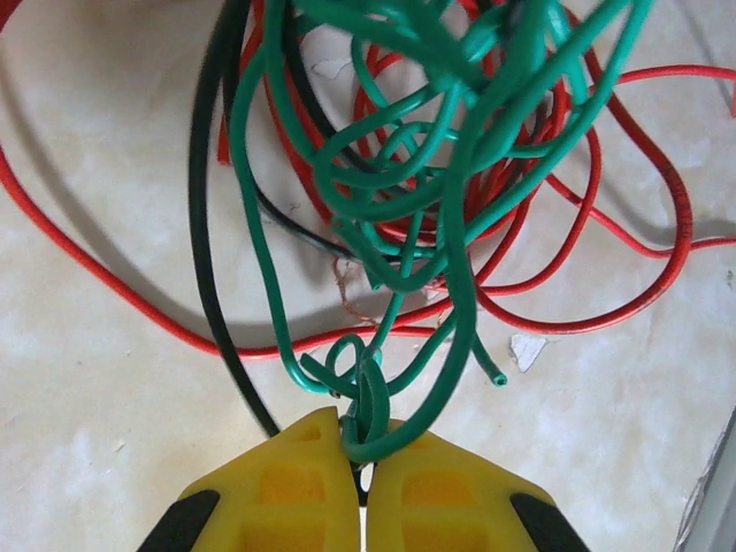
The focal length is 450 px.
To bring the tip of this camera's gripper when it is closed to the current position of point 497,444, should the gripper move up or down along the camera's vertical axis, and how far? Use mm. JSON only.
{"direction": "down", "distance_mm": 20}

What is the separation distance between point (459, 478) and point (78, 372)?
0.094m

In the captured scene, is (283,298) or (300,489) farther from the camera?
(283,298)

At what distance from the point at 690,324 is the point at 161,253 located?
0.206 meters

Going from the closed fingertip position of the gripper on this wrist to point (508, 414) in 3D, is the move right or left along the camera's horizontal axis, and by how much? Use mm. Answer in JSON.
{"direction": "right", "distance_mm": 49}

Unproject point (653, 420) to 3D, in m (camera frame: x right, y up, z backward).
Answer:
(0.115, -0.055, -0.175)

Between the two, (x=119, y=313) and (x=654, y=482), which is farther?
(x=654, y=482)

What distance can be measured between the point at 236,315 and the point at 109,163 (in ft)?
0.170

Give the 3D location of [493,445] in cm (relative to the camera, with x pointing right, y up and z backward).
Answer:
(4.4, -5.5, -14.8)

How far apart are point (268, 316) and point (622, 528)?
15.0cm

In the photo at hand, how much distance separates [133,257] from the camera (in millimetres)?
117

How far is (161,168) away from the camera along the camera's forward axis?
0.122m

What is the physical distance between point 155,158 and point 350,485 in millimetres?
101

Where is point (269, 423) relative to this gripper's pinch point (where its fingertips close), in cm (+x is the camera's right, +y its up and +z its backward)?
(-2.5, -0.5, -2.9)

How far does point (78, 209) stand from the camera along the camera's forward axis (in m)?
0.114

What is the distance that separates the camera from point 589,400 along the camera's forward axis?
16.5 centimetres

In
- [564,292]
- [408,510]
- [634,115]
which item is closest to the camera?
[408,510]

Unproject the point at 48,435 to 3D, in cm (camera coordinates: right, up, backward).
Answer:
(-7.4, -3.7, -10.6)

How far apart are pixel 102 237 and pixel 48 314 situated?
0.074 feet

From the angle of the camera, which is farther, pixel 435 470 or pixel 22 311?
pixel 22 311

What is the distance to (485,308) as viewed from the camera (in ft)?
0.487

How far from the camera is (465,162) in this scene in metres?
0.061

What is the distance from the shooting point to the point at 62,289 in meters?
0.111

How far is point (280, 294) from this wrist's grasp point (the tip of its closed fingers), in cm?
5.0

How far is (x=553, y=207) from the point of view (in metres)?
0.169

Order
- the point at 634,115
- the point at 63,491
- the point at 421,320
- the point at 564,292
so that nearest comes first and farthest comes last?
the point at 63,491 → the point at 421,320 → the point at 564,292 → the point at 634,115

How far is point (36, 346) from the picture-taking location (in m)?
0.107
